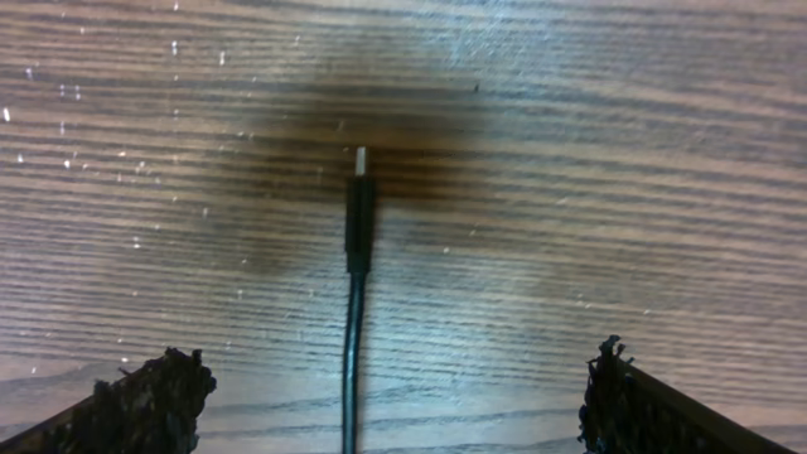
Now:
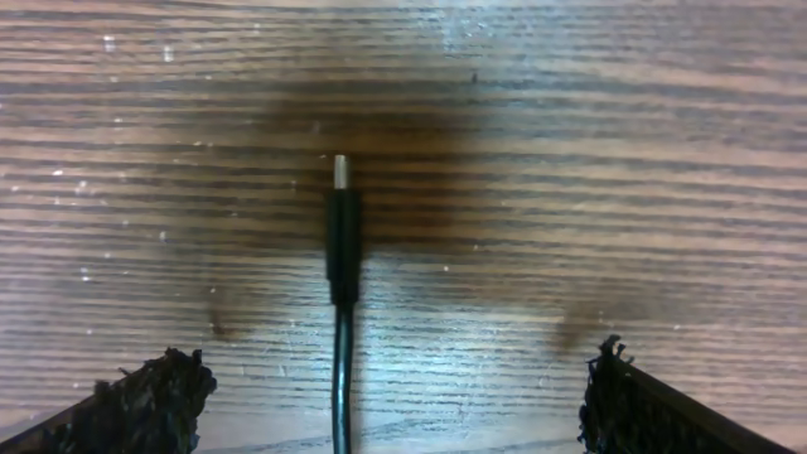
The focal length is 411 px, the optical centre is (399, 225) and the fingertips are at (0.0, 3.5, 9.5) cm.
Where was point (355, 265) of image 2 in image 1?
[368, 244]
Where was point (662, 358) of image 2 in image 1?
[633, 340]
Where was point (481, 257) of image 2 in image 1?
[477, 242]
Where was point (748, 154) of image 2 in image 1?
[708, 161]
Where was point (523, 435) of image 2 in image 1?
[510, 405]
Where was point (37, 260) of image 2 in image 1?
[97, 228]
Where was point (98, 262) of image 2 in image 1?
[149, 232]
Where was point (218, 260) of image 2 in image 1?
[251, 235]
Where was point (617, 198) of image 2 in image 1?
[595, 195]
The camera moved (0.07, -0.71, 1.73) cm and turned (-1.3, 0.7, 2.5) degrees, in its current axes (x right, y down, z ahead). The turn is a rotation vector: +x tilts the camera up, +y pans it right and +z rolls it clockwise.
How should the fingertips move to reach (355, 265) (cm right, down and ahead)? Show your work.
In image 1: (368, 244)
Lens distortion: small
Without the rotation = (368, 244) rotated by (1.3, -0.7, -2.5) degrees = (364, 236)
Shift in y = 236 − 265 = -29 px
Pixels from centre = 236 − 225 = 11 px
Depth = (focal length × move down − pixels from centre × move ahead) ÷ shift = (411 × (-0.71) − 11 × 1.73) ÷ (-29) = (-291.81 − 19.03) ÷ (-29) = -310.84 ÷ (-29) = 10.7 cm
Right of the camera = (x − centre x) × depth ÷ focal length = (355 − 399) × 10.7 ÷ 411 = -1.1 cm
Down from the camera = (y − centre y) × depth ÷ focal length = (265 − 225) × 10.7 ÷ 411 = 1.0 cm
From the fingertips = (right, down, depth) − fingertips = (-1.1, 1.0, 10.7) − (0.0, 3.5, 9.5) = (-1.1, -2.5, 1.2) cm
Between the fingers? no
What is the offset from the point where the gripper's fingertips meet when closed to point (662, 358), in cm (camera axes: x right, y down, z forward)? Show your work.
In image 1: (633, 340)
Lens distortion: small
Without the rotation = (633, 340) rotated by (1.3, -0.7, -2.5) degrees = (630, 319)
Shift in y = 319 − 358 = -39 px
Pixels from centre = 319 − 225 = 94 px
Depth = (focal length × move down − pixels from centre × move ahead) ÷ shift = (411 × (-0.71) − 94 × 1.73) ÷ (-39) = (-291.81 − 162.62) ÷ (-39) = -454.43 ÷ (-39) = 11.7 cm
Right of the camera ≈ 7.6 cm
Down from the camera ≈ 3.9 cm
From the fingertips = (right, down, depth) − fingertips = (7.6, 3.9, 11.7) − (0.0, 3.5, 9.5) = (7.6, 0.4, 2.2) cm
Between the fingers? no
